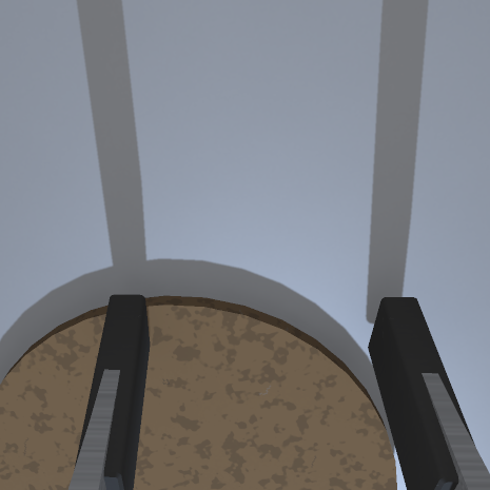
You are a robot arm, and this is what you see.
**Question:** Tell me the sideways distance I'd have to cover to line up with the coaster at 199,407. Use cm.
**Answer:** left 1.2 cm

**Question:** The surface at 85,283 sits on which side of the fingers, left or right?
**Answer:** left

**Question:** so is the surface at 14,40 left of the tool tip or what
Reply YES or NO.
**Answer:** YES

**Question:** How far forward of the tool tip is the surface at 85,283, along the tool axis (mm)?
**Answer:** about 9 mm

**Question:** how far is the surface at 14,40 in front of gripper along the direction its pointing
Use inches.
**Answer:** about 1.0 in

